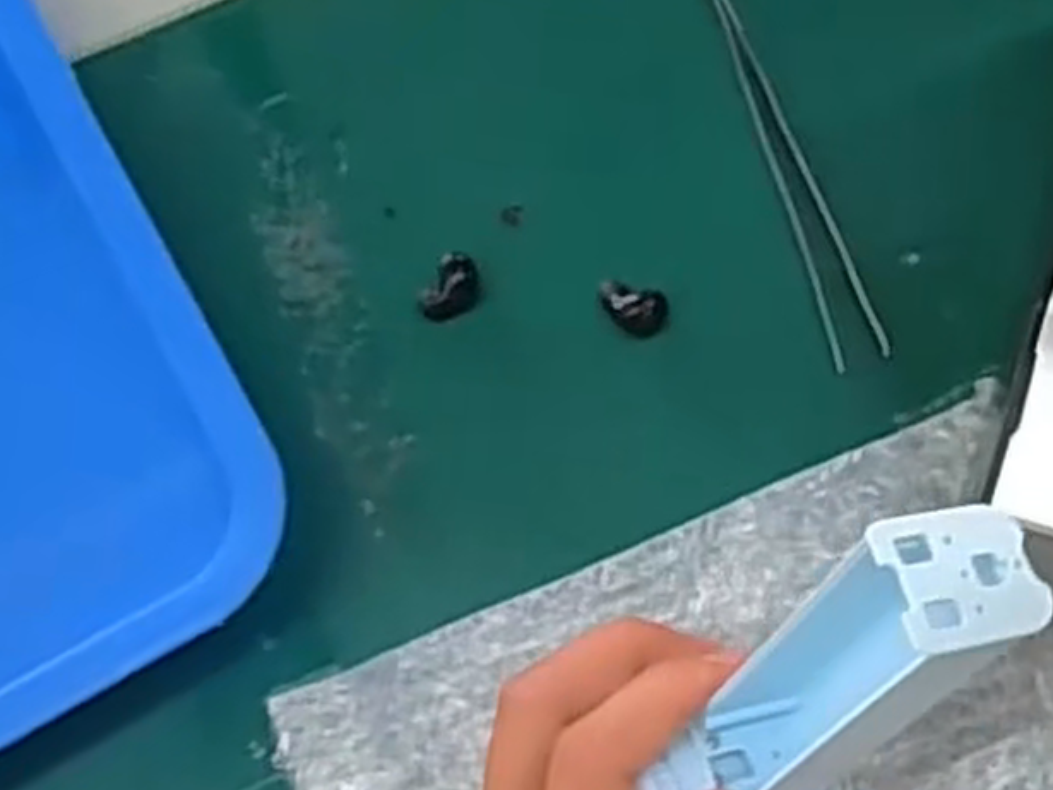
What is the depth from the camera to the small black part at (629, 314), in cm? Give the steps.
Edges: (598, 306), (670, 306)
Physical span parallel to the image plane ≈ 2.1 cm
Apparent span = 670 − 598 = 72 px
Focal length ≈ 1340 px
Depth = focal length × physical span ÷ apparent span = 1340 × 2.1 ÷ 72 = 39.1 cm
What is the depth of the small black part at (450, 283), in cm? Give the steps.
Edges: (451, 252), (451, 321)
Physical span parallel to the image plane ≈ 2.0 cm
Apparent span = 321 − 252 = 69 px
Depth = focal length × physical span ÷ apparent span = 1340 × 2.0 ÷ 69 = 38.8 cm
